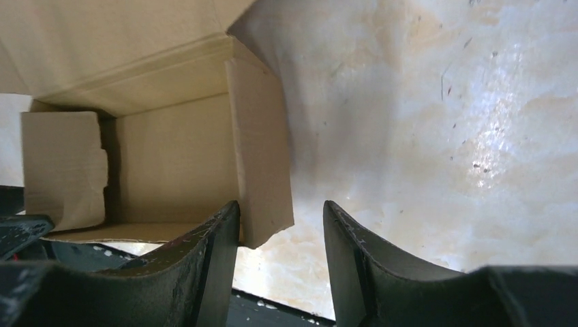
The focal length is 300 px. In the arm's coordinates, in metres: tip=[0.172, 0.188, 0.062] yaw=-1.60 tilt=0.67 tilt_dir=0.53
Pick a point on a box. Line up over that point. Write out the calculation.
Box: at (155, 120)
Where the gripper would land: (313, 174)
Offset right in the image ≈ -0.123 m
Offset up in the image ≈ 0.028 m
Image right, in the arm's axes = (cos(yaw), sin(yaw)) = (cos(-1.60), sin(-1.60)) = (-0.029, -1.000)
Image up, in the arm's axes = (-sin(yaw), cos(yaw)) = (1.000, -0.029)
Move = offset right * image right + offset up * image up = -0.123 * (-0.029, -1.000) + 0.028 * (1.000, -0.029) = (0.032, 0.122) m
Target = tip + move = (0.172, 0.188) + (0.032, 0.122) = (0.204, 0.310) m
Distance to move = sqrt(0.032^2 + 0.122^2) = 0.126 m
Lined up to begin with (within 0.02 m)? 0.126 >= 0.02, so no
